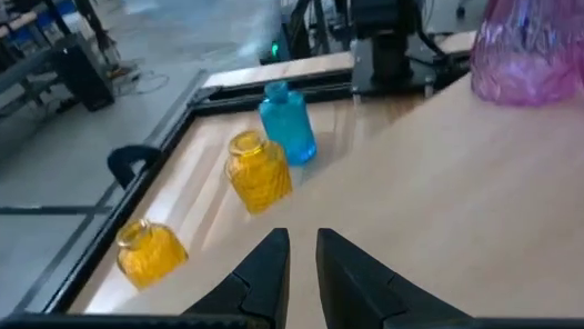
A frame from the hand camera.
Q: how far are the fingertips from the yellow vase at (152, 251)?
roughly 0.268 m
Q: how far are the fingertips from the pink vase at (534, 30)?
roughly 0.220 m
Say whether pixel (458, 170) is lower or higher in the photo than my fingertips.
higher
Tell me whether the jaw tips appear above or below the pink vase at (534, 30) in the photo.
below
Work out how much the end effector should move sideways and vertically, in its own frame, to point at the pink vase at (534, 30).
0.151 m to the right; 0.068 m up
